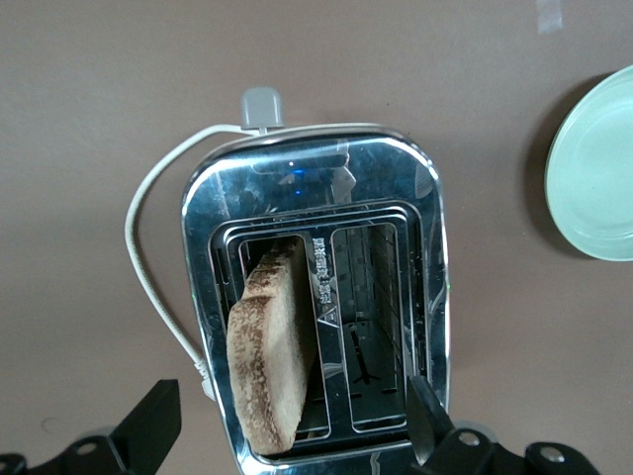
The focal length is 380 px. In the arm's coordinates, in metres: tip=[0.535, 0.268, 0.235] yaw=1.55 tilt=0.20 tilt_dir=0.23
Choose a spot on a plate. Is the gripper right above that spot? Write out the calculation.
Plate: pixel (589, 162)
Going straight down, the gripper lands at: (296, 317)
Gap right in the picture ≈ 0.302 m
Gap up in the picture ≈ 0.071 m
Picture right, in the arm's axes = (cos(yaw), sin(yaw)) = (cos(1.55), sin(1.55)) = (0.021, 1.000)
Picture up, in the arm's axes = (-sin(yaw), cos(yaw)) = (-1.000, 0.021)
Move = gap right × picture right + gap up × picture up = 0.302 × (0.021, 1.000) + 0.071 × (-1.000, 0.021) = (-0.065, 0.303) m
Goal = tip + move = (0.535, 0.268) + (-0.065, 0.303) = (0.470, 0.571) m
Length of the move = √((-0.065)² + 0.303²) = 0.310 m
Lined up (within 0.02 m)? 0.310 ≥ 0.02, so no
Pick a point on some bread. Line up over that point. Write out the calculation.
Bread: pixel (271, 338)
Going straight down, the gripper lands at: (296, 317)
Gap right in the picture ≈ -0.013 m
Gap up in the picture ≈ 0.005 m (measured in the arm's xy plane; from this camera angle, the point appears below the landing spot)
Picture right, in the arm's axes = (cos(yaw), sin(yaw)) = (cos(1.55), sin(1.55)) = (0.021, 1.000)
Picture up, in the arm's axes = (-sin(yaw), cos(yaw)) = (-1.000, 0.021)
Move = gap right × picture right + gap up × picture up = -0.013 × (0.021, 1.000) + 0.005 × (-1.000, 0.021) = (-0.005, -0.013) m
Goal = tip + move = (0.535, 0.268) + (-0.005, -0.013) = (0.530, 0.255) m
Length of the move = √((-0.005)² + (-0.013)²) = 0.014 m
Lined up before the move (within 0.02 m)? 0.014 < 0.02, so yes
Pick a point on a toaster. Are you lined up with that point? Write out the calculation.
Toaster: pixel (352, 188)
Going straight down, the gripper lands at: (296, 317)
Gap right in the picture ≈ 0.031 m
Gap up in the picture ≈ 0.076 m
Picture right, in the arm's axes = (cos(yaw), sin(yaw)) = (cos(1.55), sin(1.55)) = (0.021, 1.000)
Picture up, in the arm's axes = (-sin(yaw), cos(yaw)) = (-1.000, 0.021)
Move = gap right × picture right + gap up × picture up = 0.031 × (0.021, 1.000) + 0.076 × (-1.000, 0.021) = (-0.075, 0.033) m
Goal = tip + move = (0.535, 0.268) + (-0.075, 0.033) = (0.460, 0.301) m
Length of the move = √((-0.075)² + 0.033²) = 0.082 m
Lined up (within 0.02 m)? 0.082 ≥ 0.02, so no
